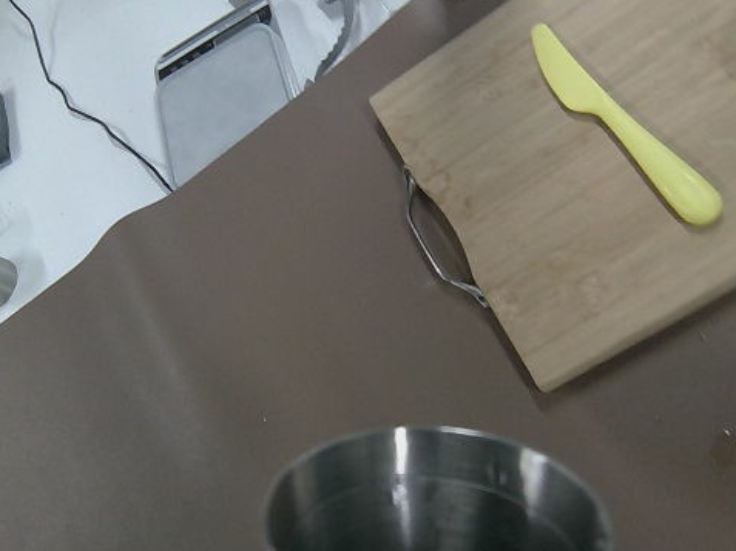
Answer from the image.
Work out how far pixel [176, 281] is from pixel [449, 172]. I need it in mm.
227 millimetres
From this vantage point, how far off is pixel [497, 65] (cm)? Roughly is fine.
48 centimetres
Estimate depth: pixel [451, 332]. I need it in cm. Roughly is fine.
45 centimetres
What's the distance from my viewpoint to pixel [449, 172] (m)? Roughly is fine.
0.47 metres
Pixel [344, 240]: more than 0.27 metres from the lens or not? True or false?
true
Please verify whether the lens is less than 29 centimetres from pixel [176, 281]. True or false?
false
